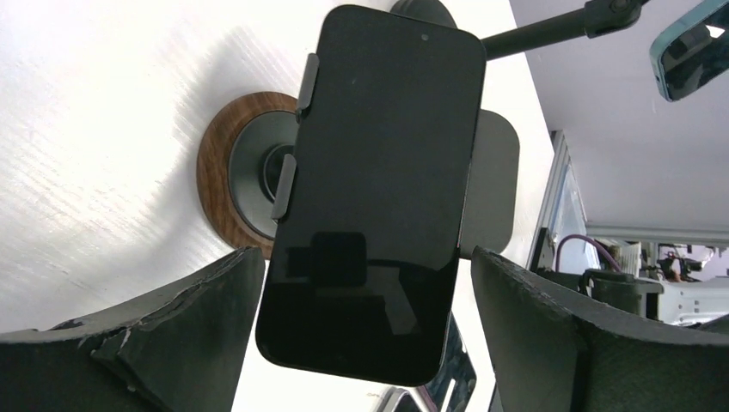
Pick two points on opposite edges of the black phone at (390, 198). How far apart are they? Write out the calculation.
Physical size ≈ 6.7 cm
Edge pixels: (293, 181), (461, 211)
Apparent size = √((461 − 293)² + (211 − 181)²) = 171 px
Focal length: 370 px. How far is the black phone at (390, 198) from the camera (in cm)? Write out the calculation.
Depth = focal length × physical size ÷ apparent size = 370 × 6.7 ÷ 171 = 14.5 cm
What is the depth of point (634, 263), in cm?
231.9
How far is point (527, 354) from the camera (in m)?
0.096
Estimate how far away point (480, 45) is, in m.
0.163
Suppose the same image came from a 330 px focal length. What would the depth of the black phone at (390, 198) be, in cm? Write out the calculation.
Depth = focal length × physical size ÷ apparent size = 330 × 6.7 ÷ 171 = 12.9 cm
